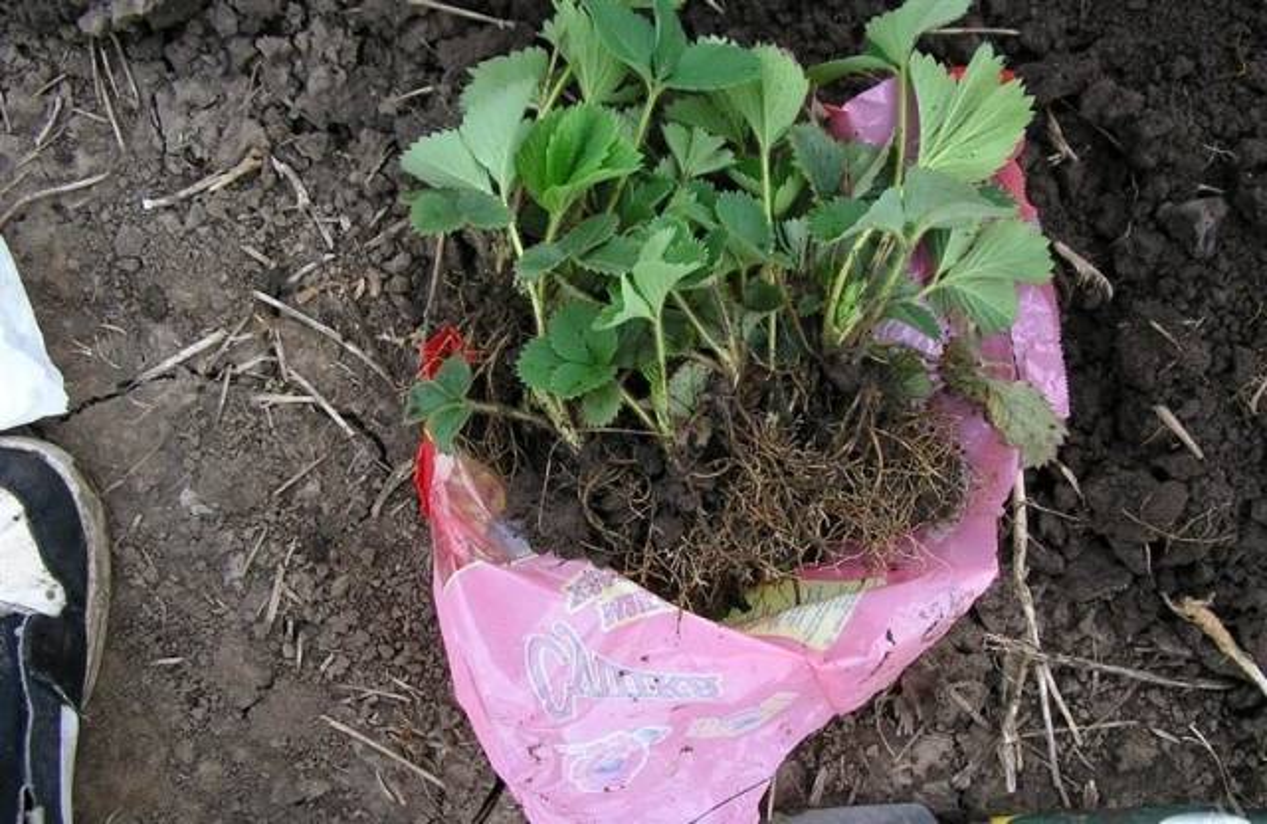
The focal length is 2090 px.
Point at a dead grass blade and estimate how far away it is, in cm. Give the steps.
Pixel: (327, 333)
Edges: (252, 292), (394, 383)
Size in the image = √((394 − 252)² + (383 − 292)²) = 169 px
Physical size ≈ 7.3 cm
Depth = focal length × physical size / size in the image = 2090 × 7.3 / 169 = 90.3 cm
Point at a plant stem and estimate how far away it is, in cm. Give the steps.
Pixel: (638, 137)
Edges: (610, 210), (658, 86)
Size in the image = √((658 − 610)² + (210 − 86)²) = 133 px
Physical size ≈ 5.1 cm
Depth = focal length × physical size / size in the image = 2090 × 5.1 / 133 = 80.1 cm
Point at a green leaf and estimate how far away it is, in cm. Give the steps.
Pixel: (501, 109)
Edges: (497, 189), (513, 52)
Size in the image = √((513 − 497)² + (189 − 52)²) = 138 px
Physical size ≈ 5.1 cm
Depth = focal length × physical size / size in the image = 2090 × 5.1 / 138 = 77.2 cm
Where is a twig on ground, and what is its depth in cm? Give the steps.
Pixel: (1026, 656)
Edges: (1018, 470), (1066, 807)
Size in the image = √((1066 − 1018)² + (807 − 470)²) = 340 px
Physical size ≈ 14.6 cm
Depth = focal length × physical size / size in the image = 2090 × 14.6 / 340 = 89.7 cm
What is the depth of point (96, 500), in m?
0.90
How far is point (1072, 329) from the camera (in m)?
0.92
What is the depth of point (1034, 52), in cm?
91.7
